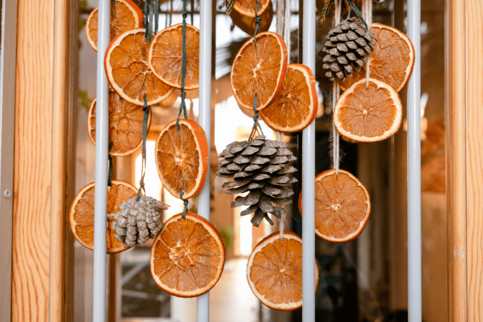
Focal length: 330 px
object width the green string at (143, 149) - 0.1 inches
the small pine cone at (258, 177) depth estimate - 10.8 inches
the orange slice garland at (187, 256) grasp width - 2.7 inches
